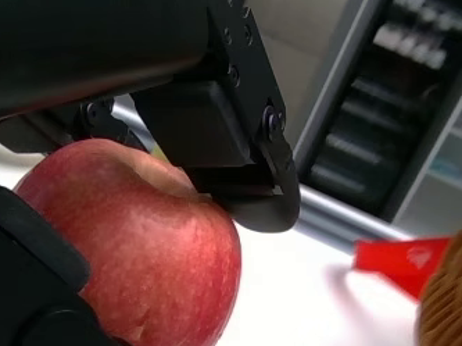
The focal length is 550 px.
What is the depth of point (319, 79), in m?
2.540
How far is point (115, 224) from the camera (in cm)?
12.5
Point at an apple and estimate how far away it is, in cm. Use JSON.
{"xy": [160, 248], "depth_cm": 12.6}
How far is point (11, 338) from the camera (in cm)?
9.0
